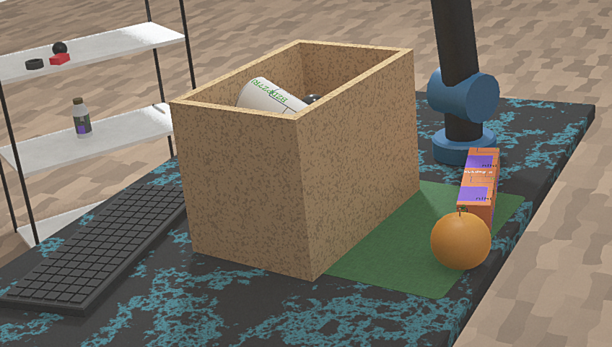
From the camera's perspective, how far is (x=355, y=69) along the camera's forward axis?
132.0cm

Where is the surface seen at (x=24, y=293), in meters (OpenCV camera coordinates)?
(-0.361, 0.154, 1.142)

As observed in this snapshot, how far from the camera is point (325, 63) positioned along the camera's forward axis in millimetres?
1346

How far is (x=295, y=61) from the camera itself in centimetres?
135.7

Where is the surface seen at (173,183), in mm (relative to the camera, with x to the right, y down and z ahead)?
(-219, 16, 1468)

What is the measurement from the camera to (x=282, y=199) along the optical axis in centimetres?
110.6

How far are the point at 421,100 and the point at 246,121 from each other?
0.70 meters

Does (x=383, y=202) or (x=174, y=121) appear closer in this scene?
(x=174, y=121)

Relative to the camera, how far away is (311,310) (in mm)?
1073

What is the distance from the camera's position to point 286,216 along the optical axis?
1.11 metres

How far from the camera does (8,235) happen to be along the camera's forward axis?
279.2 cm

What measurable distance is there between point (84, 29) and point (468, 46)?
428.3 centimetres

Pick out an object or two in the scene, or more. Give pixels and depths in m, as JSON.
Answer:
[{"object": "keyboard", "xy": [99, 253], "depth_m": 1.226}]

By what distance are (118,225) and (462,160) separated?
1.779 feet

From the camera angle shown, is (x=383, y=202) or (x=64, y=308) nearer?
(x=64, y=308)

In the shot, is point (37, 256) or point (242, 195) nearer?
point (242, 195)

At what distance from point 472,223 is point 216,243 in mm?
347

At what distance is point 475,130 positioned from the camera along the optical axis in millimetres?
1416
